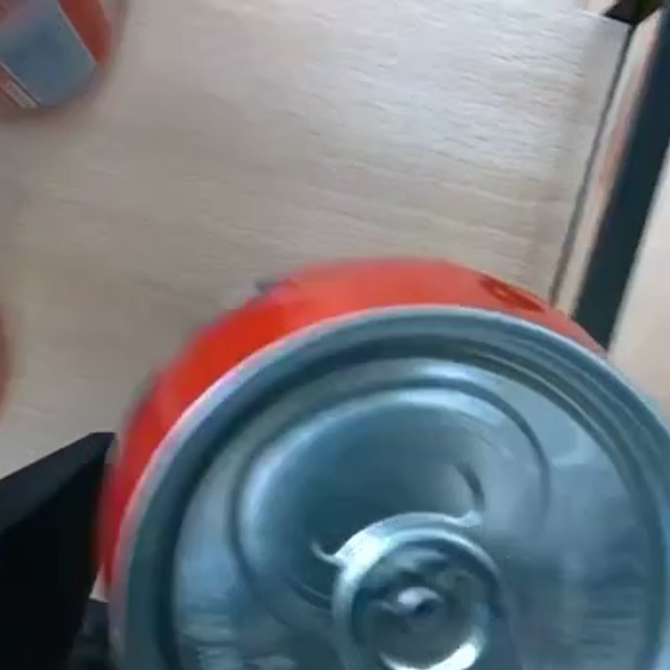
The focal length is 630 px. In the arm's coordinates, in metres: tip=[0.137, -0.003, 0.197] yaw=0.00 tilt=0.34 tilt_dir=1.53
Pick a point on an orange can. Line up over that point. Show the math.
Orange can: pixel (408, 481)
Where the gripper would land: (336, 462)
Error right in the picture ≈ 0.004 m
Error up in the picture ≈ 0.005 m (measured in the arm's xy plane; from this camera angle, the point appears below the landing spot)
Picture right, in the arm's axes = (cos(yaw), sin(yaw)) = (cos(0.00), sin(0.00)) = (1.000, 0.000)
Picture up, in the arm's axes = (-sin(yaw), cos(yaw)) = (0.000, 1.000)
Move = error right × picture right + error up × picture up = 0.004 × (1.000, 0.000) + 0.005 × (0.000, 1.000) = (0.004, 0.005) m
Target = tip + move = (0.137, -0.003) + (0.004, 0.005) = (0.141, 0.002) m
Length of the move = √(0.004² + 0.005²) = 0.006 m
Lined up to begin with (within 0.02 m)? 0.006 < 0.02, so yes
